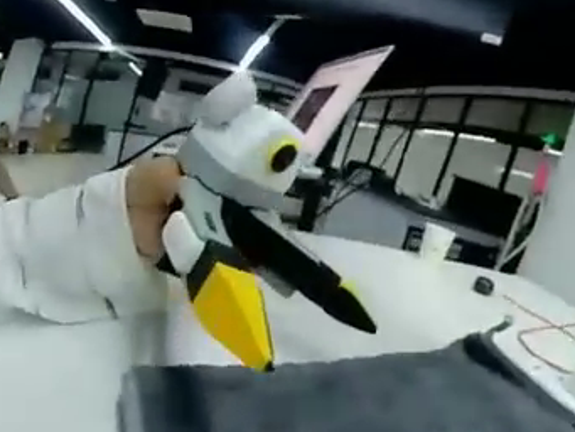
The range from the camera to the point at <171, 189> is 25.2 centimeters.
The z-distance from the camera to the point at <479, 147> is 238.2 centimeters.
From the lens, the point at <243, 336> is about 15.7 centimeters away.
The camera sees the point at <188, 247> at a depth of 20.2 centimeters.
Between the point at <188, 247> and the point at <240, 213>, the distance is 5.6 centimeters.
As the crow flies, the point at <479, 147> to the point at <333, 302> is 260.4 centimeters.
